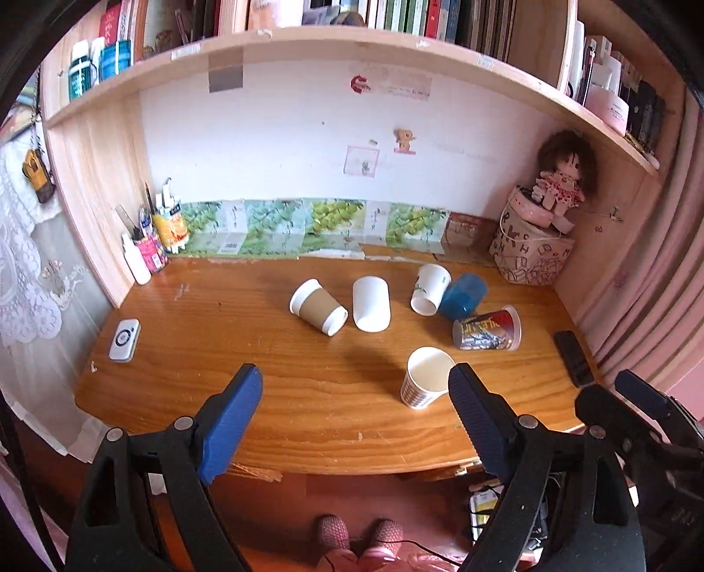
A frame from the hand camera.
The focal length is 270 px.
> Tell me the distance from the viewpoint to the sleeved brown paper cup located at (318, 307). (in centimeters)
Roughly 44.3 centimeters from the viewpoint.
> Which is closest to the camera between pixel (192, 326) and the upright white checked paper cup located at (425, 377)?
The upright white checked paper cup located at (425, 377) is in front.
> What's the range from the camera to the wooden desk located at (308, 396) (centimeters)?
About 38.7 centimeters from the camera.
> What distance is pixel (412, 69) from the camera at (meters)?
It's roughly 0.399 meters from the lens.
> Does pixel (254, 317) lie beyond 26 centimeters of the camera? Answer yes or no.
Yes.
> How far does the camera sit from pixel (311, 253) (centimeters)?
I'd estimate 62.9 centimeters.
